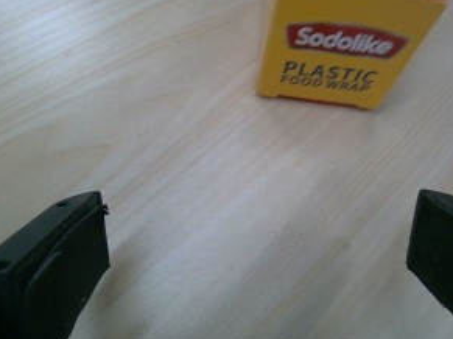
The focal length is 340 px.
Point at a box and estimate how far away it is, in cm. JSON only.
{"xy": [341, 41], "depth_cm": 12.1}
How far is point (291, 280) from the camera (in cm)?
11.8
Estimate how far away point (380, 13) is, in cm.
11.1
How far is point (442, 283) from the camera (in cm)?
8.2
